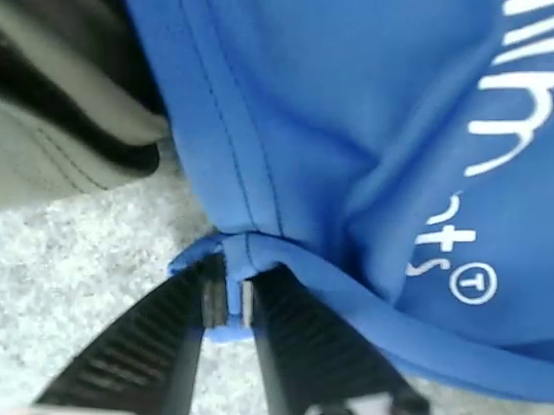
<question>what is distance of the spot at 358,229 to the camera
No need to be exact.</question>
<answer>Its depth is about 13 centimeters.</answer>
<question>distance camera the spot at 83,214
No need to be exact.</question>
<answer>It's 12 centimeters away.</answer>
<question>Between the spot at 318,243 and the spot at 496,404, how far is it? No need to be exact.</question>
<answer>About 11 centimeters.</answer>
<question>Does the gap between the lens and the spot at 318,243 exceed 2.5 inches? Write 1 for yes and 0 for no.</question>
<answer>1</answer>
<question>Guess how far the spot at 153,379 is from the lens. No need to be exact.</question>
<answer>The depth is 8 centimeters.</answer>
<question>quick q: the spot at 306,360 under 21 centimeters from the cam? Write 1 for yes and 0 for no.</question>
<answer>1</answer>
